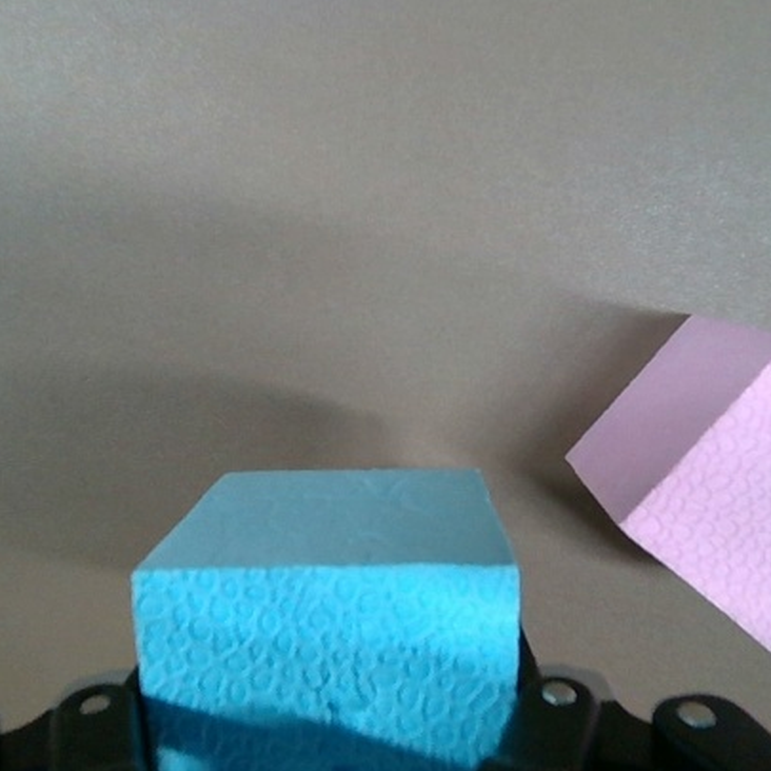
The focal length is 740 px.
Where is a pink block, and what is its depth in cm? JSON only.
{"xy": [741, 461], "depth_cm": 16.7}
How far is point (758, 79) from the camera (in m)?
0.214
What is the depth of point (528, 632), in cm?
24.2
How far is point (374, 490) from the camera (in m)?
0.154
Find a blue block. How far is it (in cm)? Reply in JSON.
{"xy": [326, 615], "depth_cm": 11.0}
